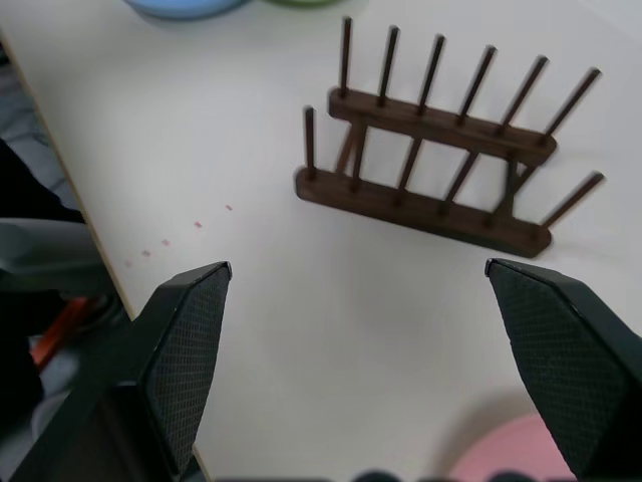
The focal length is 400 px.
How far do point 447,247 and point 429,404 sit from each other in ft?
0.39

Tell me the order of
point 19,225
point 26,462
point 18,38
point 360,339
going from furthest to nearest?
point 19,225 > point 18,38 > point 360,339 > point 26,462

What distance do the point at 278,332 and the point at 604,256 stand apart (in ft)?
0.84

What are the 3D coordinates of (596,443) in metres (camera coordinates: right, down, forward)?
(0.047, 0.034, 0.065)

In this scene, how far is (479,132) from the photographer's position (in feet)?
1.09

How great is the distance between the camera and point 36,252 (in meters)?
0.55

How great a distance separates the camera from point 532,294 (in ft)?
0.28

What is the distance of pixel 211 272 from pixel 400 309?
0.22 metres

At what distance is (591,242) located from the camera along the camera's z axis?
308mm

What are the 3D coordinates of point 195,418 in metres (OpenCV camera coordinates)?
(-0.024, 0.035, 0.078)

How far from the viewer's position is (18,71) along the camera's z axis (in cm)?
39.8

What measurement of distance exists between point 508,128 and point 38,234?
0.61 metres

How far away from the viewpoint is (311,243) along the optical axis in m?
0.31

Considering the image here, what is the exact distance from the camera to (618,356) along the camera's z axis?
0.204 feet

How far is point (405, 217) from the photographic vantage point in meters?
0.31

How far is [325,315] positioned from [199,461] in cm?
12.5

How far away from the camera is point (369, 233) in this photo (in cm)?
31.7

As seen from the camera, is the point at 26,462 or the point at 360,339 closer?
the point at 26,462

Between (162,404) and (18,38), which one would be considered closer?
(162,404)

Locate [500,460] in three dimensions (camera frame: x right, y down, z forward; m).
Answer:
(0.115, 0.137, 0.246)

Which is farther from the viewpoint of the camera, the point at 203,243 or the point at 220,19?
the point at 220,19

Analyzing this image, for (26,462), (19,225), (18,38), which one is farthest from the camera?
(19,225)
